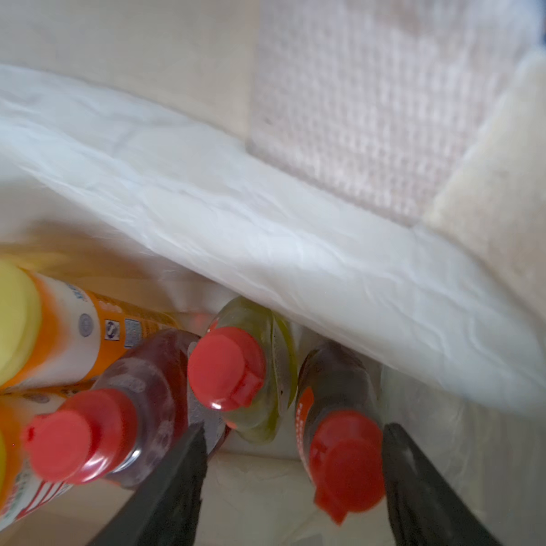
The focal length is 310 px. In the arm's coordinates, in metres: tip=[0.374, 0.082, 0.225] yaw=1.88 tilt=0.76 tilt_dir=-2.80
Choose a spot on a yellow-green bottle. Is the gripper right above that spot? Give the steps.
Yellow-green bottle: pixel (244, 361)
Where the gripper would land: (298, 423)
Error right in the image ≈ -0.018 m
Error up in the image ≈ 0.023 m
Image right, in the arm's axes = (cos(yaw), sin(yaw)) = (cos(1.88), sin(1.88)) = (-0.304, 0.953)
Image up, in the arm's axes = (-sin(yaw), cos(yaw)) = (-0.953, -0.304)
Move = error right · image right + error up · image up = -0.018 · (-0.304, 0.953) + 0.023 · (-0.953, -0.304) = (-0.016, -0.024) m
Goal = tip + move = (0.374, 0.082) + (-0.016, -0.024) = (0.358, 0.058) m
Distance to move = √((-0.016)² + (-0.024)²) = 0.029 m
Lined up (within 0.02 m)? 0.029 ≥ 0.02, so no
